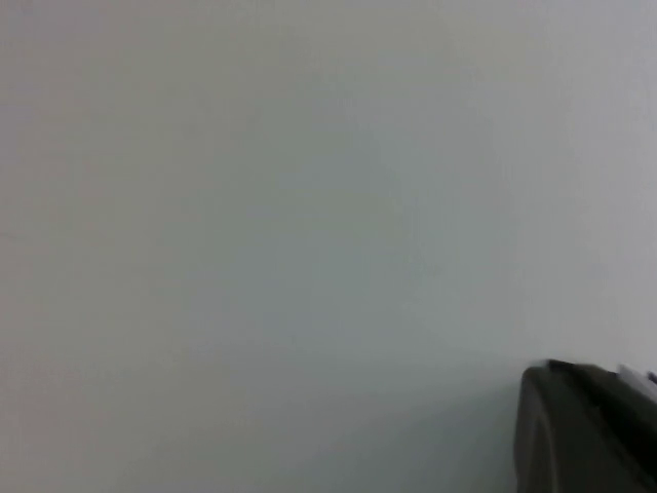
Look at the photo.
- how about the spot at [590, 464], is it farther than 2 inches from the camera
= yes
- Tell me the distance from the camera to the spot at [603, 458]. Answer in inches.
= 3
- In the actual world, the spot at [622, 397] is how far from the spot at [590, 464] (inches)?
= 1
- For this image, determine the depth of the spot at [624, 407]. Answer in inches.
= 4
- What distance is the spot at [556, 397] from the camera at (inches)?
= 4
- How far does the camera sit from the spot at [622, 397] (inches)?
= 4
- the depth at the spot at [600, 455] (inches)?
= 3
